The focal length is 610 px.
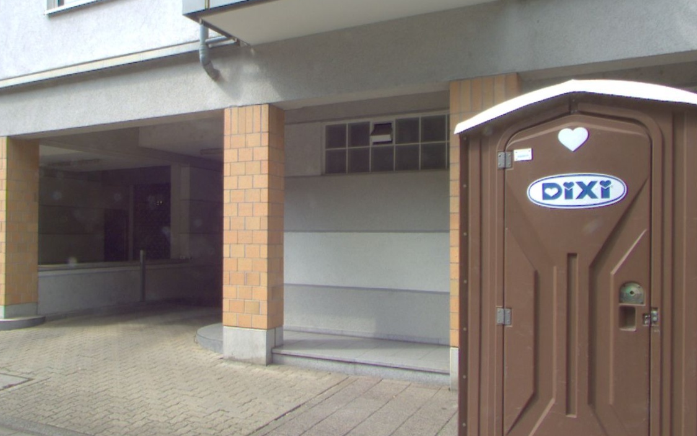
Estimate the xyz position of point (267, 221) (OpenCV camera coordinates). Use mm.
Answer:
(-911, 37, 6706)

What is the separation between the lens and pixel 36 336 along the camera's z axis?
7.89 metres

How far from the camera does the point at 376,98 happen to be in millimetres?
6530

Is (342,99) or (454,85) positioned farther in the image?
(342,99)

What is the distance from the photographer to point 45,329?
27.3 ft

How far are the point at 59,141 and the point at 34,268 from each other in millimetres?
2033

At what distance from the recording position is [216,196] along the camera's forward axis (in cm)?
1353

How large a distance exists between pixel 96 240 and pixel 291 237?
9940 mm

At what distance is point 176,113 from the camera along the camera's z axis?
722 cm

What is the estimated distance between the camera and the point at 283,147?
700 centimetres

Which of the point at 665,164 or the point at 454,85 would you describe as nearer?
the point at 665,164

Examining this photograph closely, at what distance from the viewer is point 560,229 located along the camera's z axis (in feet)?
10.5

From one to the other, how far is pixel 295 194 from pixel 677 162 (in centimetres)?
548

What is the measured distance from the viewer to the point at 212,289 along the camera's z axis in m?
13.3

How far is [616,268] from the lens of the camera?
10.2 feet

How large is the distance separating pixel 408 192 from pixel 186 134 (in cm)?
501

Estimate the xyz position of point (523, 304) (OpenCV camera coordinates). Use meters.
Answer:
(0.88, 0.43, 3.28)

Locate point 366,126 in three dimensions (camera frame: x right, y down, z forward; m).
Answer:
(0.21, -1.11, 7.77)

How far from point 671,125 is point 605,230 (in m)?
0.53

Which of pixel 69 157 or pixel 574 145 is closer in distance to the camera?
pixel 574 145

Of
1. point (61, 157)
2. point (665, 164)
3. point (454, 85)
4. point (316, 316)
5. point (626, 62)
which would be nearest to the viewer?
point (665, 164)

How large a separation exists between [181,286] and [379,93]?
749 centimetres

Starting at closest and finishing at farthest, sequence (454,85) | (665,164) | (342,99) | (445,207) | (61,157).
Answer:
1. (665,164)
2. (454,85)
3. (342,99)
4. (445,207)
5. (61,157)
